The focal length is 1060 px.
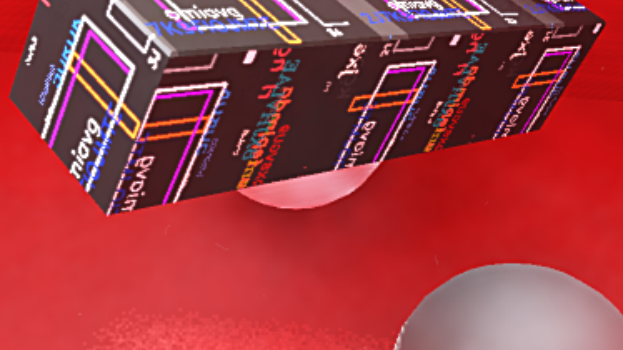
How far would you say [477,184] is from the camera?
0.381m

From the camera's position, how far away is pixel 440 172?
38.4 centimetres

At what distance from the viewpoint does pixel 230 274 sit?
1.149ft

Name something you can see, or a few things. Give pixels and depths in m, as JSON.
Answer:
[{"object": "box", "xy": [284, 62], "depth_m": 0.227}]

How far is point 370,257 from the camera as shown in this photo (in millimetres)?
357
